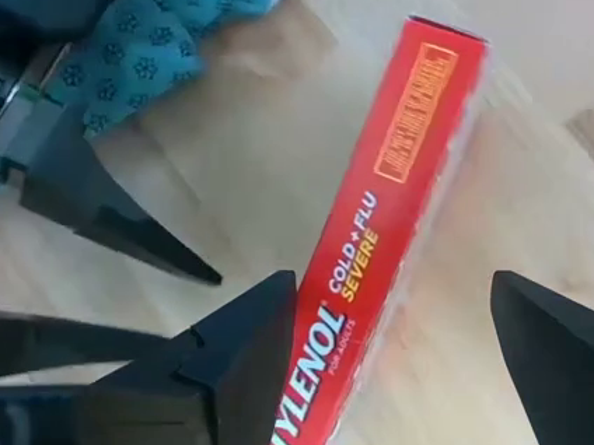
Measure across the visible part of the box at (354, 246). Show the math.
True span: about 2.2 cm
Edges: (322, 234), (402, 265)
Span in pixels = sqrt((402 - 322)^2 + (265 - 234)^2) = 86 px
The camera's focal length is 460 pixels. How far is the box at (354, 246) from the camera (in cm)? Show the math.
Depth = focal length * true span / span in pixels = 460 * 2.2 / 86 = 11.8 cm
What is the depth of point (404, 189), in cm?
11.4
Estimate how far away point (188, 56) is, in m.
0.170
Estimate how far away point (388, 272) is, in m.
0.115
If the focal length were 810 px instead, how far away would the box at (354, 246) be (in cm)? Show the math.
Depth = focal length * true span / span in pixels = 810 * 2.2 / 86 = 20.7 cm
